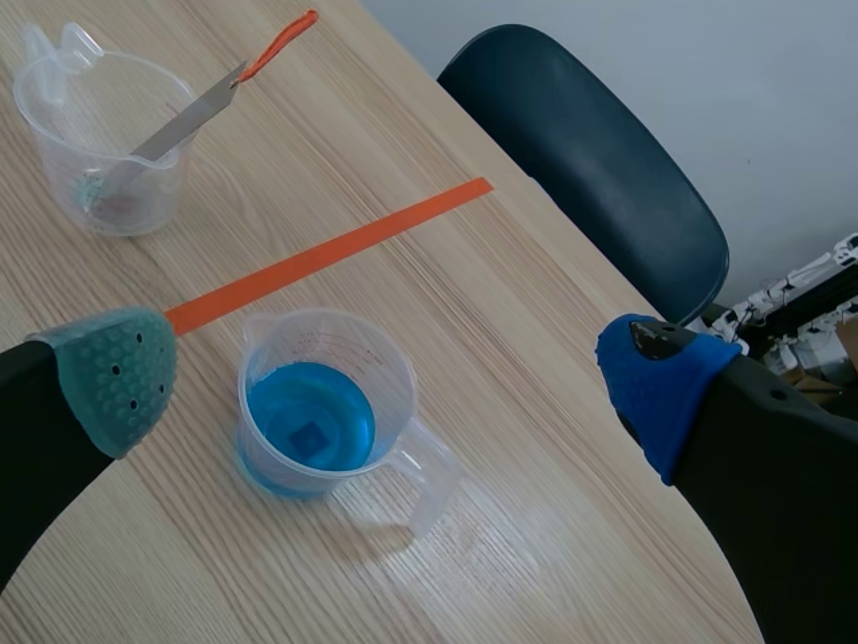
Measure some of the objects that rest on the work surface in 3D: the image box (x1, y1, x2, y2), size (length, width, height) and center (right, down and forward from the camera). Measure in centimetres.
- clear plastic measuring cup: [237, 309, 461, 537], [16.1, 8.9, 8.4], [-4.5, 6.9, 30.9] cm

